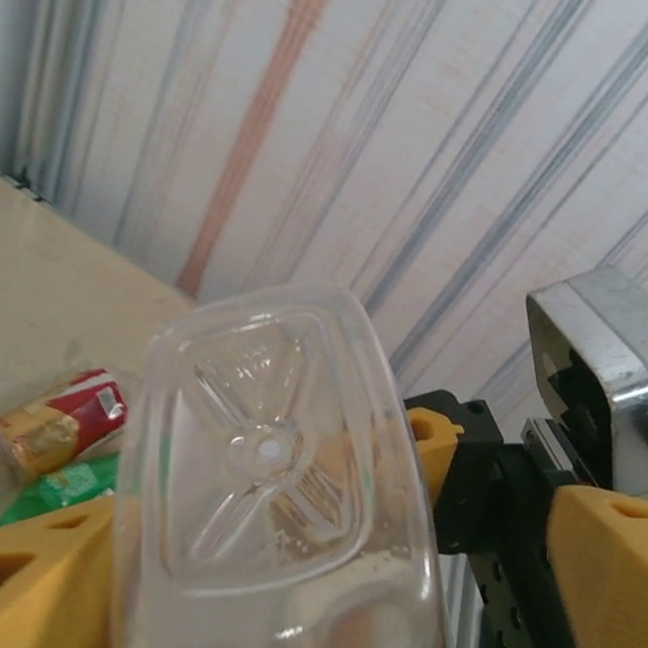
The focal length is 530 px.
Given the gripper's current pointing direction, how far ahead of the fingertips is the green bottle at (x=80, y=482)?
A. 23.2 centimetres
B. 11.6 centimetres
A. 23.2 centimetres
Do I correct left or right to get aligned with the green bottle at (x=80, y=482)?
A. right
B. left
B. left
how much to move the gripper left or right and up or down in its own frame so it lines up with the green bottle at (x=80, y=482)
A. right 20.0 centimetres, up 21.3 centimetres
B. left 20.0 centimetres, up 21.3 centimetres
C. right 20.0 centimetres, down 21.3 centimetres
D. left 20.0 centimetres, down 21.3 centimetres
D. left 20.0 centimetres, down 21.3 centimetres
